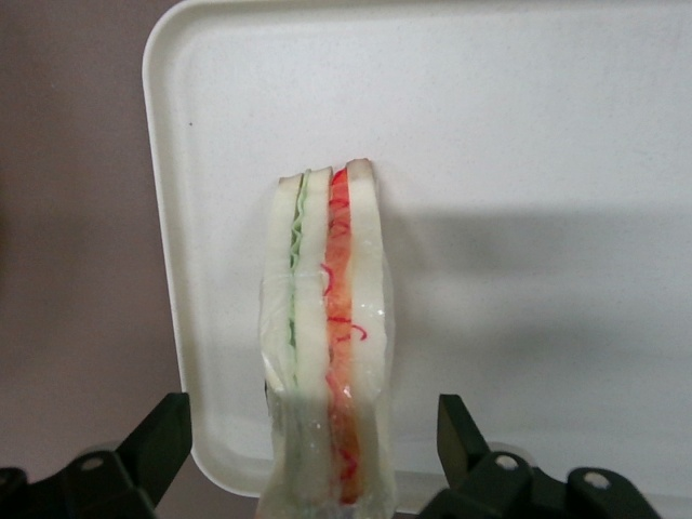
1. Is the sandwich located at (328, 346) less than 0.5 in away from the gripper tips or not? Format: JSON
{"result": false}
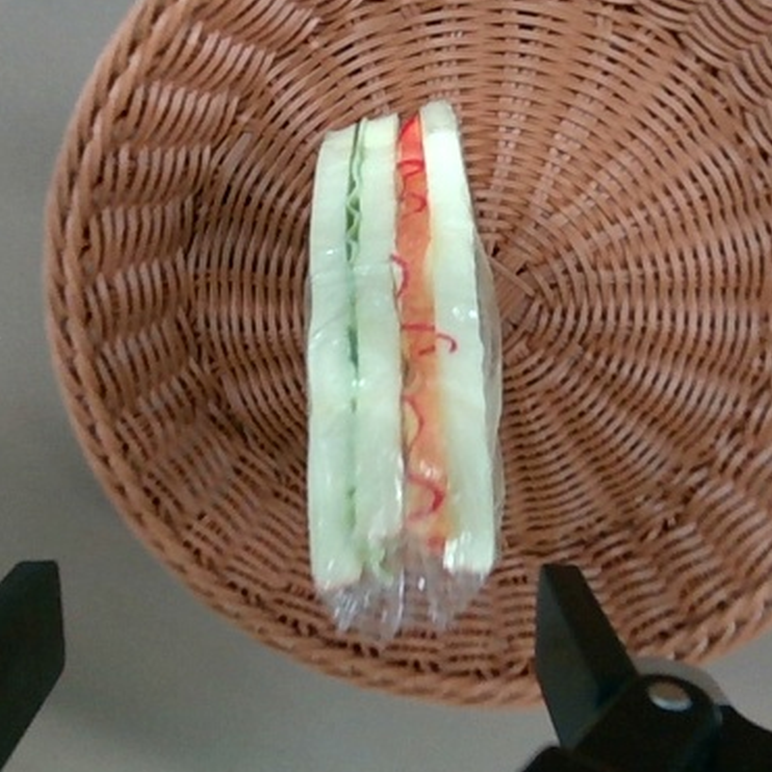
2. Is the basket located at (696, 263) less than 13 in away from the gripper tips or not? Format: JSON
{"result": true}
